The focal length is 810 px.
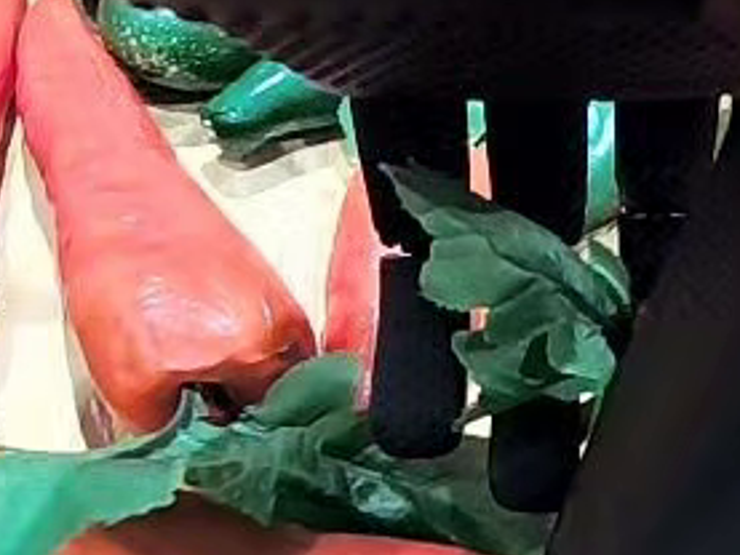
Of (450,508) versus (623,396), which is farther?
(450,508)

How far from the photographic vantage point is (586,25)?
0.206 feet

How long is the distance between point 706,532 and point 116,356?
0.397 ft

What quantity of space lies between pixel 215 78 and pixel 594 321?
15.7cm

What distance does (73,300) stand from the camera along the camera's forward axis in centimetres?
17.1

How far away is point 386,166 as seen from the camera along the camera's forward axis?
12.0 centimetres

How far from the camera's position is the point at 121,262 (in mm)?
170

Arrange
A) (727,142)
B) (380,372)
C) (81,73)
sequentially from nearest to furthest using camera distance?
(727,142), (380,372), (81,73)

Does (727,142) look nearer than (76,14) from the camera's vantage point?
Yes

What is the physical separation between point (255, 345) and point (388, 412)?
0.118 ft

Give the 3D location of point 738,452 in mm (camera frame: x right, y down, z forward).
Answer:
(26, 13, 54)

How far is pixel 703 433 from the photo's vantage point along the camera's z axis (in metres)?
0.06

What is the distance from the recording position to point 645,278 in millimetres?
122

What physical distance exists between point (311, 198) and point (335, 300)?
5.0 cm

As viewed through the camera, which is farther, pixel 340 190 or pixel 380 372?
pixel 340 190

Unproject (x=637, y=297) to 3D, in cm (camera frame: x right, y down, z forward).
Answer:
(4.1, 0.3, 12.0)

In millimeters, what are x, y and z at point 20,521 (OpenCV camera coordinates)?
(-47, 34, 130)

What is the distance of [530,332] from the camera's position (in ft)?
0.40

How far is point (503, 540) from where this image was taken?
14.0 centimetres

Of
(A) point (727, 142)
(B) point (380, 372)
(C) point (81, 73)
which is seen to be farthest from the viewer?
(C) point (81, 73)

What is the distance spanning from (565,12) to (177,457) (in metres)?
0.10

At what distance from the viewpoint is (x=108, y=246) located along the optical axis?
17.5cm

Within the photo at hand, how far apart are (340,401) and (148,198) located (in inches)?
2.44
